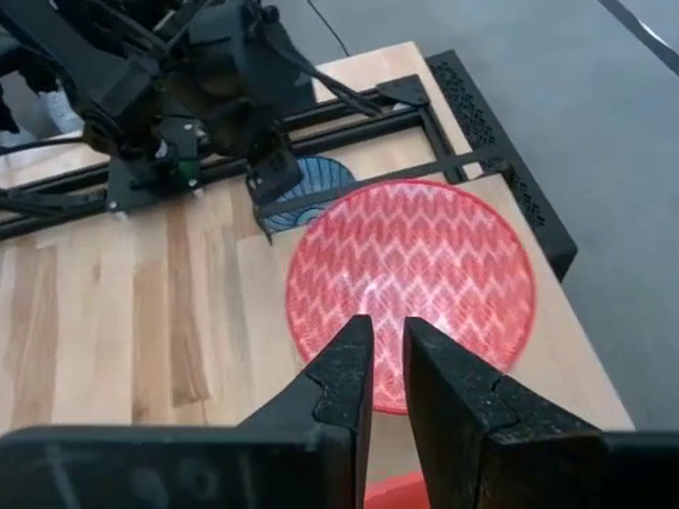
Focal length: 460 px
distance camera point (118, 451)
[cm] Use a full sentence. Measured from the camera, point (118, 451) is 3.4 centimetres away.
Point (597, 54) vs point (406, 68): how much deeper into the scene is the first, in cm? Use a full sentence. Along the optical axis, point (597, 54) lies beyond point (406, 68) by 120.0 centimetres.
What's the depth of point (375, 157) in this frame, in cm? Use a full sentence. Along the camera's viewing axis, point (375, 157) is 61.1 centimetres out.
